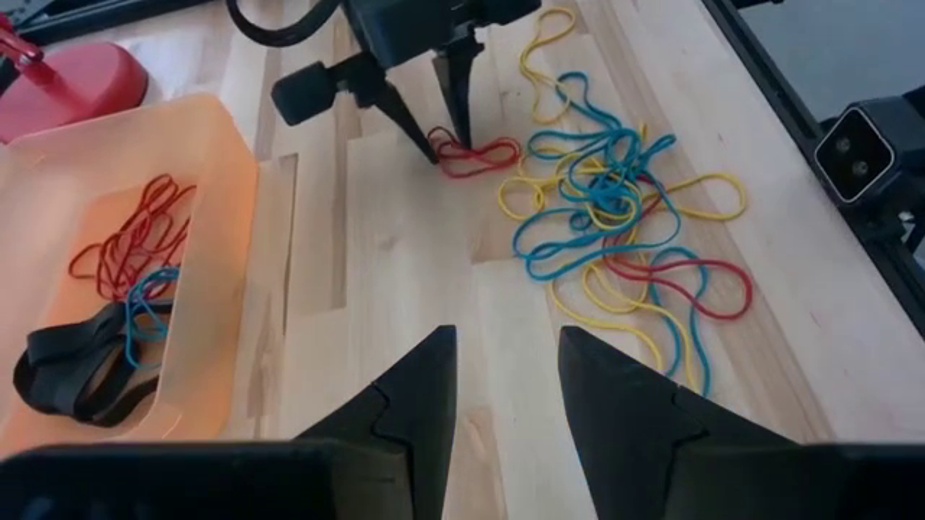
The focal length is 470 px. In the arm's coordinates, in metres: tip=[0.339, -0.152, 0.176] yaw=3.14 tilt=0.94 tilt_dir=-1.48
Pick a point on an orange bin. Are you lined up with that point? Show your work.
Orange bin: pixel (81, 163)
Spot straight below the gripper: (525, 472)
Error right in the picture: about -0.352 m
Error up in the picture: about 0.240 m
Picture right, in the arm's axes = (cos(yaw), sin(yaw)) = (cos(3.14), sin(3.14)) = (-1.000, 0.002)
Picture up, in the arm's axes = (-sin(yaw), cos(yaw)) = (-0.002, -1.000)
Move = error right * picture right + error up * picture up = -0.352 * (-1.000, 0.002) + 0.240 * (-0.002, -1.000) = (0.352, -0.241) m
Target = tip + move = (0.339, -0.152) + (0.352, -0.241) = (0.691, -0.393) m
Length of the move = sqrt(0.352^2 + (-0.241)^2) = 0.427 m
Lined up (within 0.02 m)? 0.427 >= 0.02, so no
